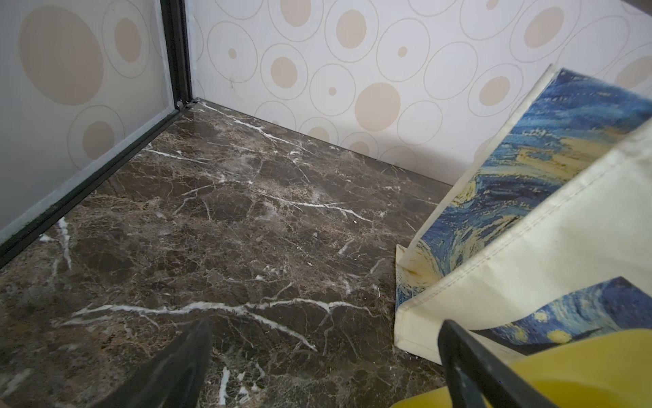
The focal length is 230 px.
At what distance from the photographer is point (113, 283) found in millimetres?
229

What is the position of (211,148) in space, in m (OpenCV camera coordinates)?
(-0.199, -0.091, 0.406)

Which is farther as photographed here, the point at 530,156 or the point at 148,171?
the point at 148,171

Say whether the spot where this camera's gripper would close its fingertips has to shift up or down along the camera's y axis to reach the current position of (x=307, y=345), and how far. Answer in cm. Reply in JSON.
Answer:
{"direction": "down", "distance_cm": 9.3}

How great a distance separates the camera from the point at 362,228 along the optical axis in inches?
15.40

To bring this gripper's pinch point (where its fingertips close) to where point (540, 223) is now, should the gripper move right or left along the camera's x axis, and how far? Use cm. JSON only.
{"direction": "right", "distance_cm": 16.4}

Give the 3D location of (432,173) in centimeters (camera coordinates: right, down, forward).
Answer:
(30.5, -7.7, 63.6)

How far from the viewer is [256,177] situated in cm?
39.2

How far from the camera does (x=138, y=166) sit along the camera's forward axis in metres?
0.332

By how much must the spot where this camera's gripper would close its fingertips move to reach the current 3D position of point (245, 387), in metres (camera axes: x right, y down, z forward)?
(-0.071, 0.106, 0.112)

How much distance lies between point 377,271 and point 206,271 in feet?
0.751

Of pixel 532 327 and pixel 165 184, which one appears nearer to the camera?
pixel 532 327

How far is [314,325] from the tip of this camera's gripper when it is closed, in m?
0.185

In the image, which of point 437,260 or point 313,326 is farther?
point 437,260

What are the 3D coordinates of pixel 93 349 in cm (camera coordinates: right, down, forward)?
(-19.6, 11.6, 19.3)

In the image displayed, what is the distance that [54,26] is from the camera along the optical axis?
10.39 inches

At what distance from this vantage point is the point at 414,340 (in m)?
0.284

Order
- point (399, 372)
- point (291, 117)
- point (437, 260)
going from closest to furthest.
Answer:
point (399, 372) → point (437, 260) → point (291, 117)

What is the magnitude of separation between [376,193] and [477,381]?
41.0 cm

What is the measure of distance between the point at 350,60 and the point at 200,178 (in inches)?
14.53

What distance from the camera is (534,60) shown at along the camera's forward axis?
0.455 m

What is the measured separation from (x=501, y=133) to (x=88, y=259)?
45.3 centimetres

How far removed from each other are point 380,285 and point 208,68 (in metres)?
0.541

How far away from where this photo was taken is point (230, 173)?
0.381 m

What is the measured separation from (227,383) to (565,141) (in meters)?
0.369

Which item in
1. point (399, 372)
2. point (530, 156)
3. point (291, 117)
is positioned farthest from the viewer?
point (291, 117)

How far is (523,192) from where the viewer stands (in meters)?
0.232
